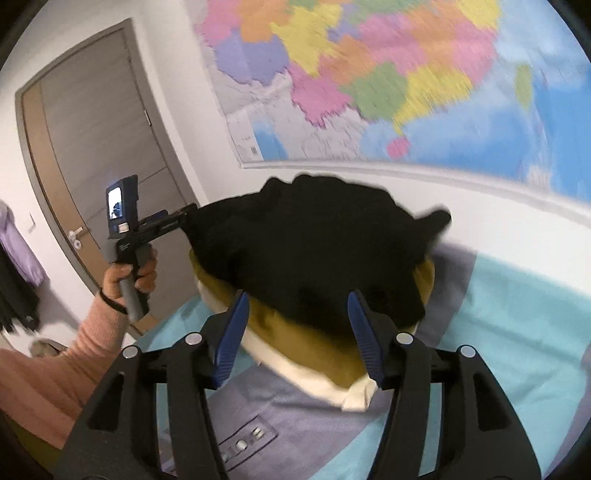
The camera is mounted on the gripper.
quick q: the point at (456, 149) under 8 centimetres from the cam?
no
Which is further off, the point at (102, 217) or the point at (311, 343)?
point at (102, 217)
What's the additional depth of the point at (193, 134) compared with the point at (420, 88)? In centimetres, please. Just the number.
70.0
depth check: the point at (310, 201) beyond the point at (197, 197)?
no
